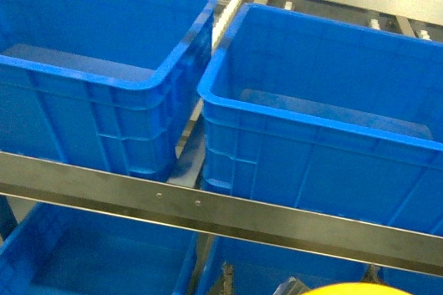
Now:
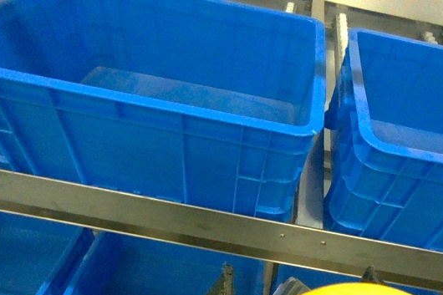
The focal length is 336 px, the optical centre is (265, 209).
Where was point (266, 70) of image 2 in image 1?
[411, 95]
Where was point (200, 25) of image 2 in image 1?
[361, 54]
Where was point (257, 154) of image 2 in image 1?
out of view
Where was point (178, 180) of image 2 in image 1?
[396, 207]
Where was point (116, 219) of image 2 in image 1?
[312, 239]
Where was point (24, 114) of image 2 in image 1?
[284, 148]
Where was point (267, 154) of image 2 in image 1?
out of view
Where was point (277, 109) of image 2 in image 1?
[416, 131]
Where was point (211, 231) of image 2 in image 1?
[401, 250]
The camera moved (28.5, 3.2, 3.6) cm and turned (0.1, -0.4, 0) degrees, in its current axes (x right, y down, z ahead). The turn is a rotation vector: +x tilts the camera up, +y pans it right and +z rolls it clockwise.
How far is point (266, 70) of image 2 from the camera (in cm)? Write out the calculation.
In image 1: (411, 95)
Lens distortion: small
Corrected for the turn = (411, 95) rotated by (-0.1, 0.4, 0) degrees = (414, 95)
Parallax in x = 414 - 266 = 148 px
Pixels from centre = 414 - 265 = 149 px
Depth = (focal length * move right - pixels from centre * move ahead) / parallax = (336 * 28.5 - 149 * 3.6) / 148 = (9576 - 536.4) / 148 = 9039.6 / 148 = 61.1 cm
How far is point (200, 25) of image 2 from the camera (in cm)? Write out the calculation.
In image 1: (361, 54)
Lens distortion: small
Corrected for the turn = (361, 54) rotated by (-0.1, 0.4, 0) degrees = (363, 54)
Parallax in x = 363 - 200 = 163 px
Pixels from centre = 363 - 265 = 98 px
Depth = (focal length * move right - pixels from centre * move ahead) / parallax = (336 * 28.5 - 98 * 3.6) / 163 = (9576 - 352.8) / 163 = 9223.2 / 163 = 56.6 cm
